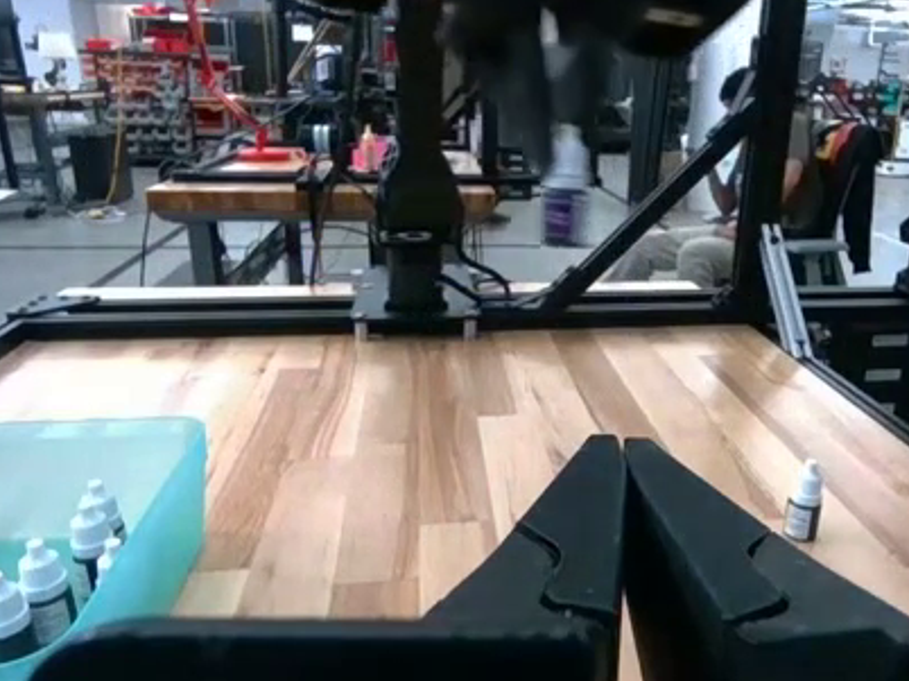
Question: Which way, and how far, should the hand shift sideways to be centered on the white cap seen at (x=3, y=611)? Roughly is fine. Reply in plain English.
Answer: The left/right gap between the gripper fingers and the white cap seen at (x=3, y=611) measures 10 in to the left.

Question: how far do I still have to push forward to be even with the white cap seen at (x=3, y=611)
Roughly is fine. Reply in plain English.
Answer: The forward offset of the white cap seen at (x=3, y=611) from the gripper's fingertips along the approach axis is 6 in.

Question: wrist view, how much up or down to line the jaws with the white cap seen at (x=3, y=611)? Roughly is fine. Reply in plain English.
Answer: For the arm to point straight at the white cap seen at (x=3, y=611), its up/down shift in the gripper's own frame is 6 in down.

